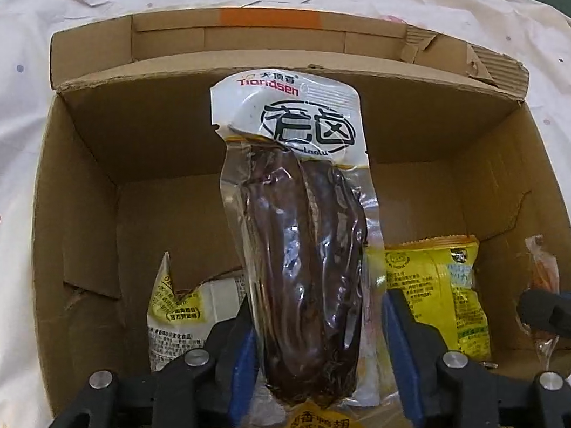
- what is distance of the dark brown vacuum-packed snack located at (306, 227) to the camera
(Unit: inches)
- ~4.1 inches
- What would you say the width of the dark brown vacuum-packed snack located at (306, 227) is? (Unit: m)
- ~0.034 meters
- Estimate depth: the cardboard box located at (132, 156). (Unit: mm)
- ~170 millimeters
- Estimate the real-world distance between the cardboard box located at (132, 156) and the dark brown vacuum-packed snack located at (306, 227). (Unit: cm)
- ~13.1 centimeters
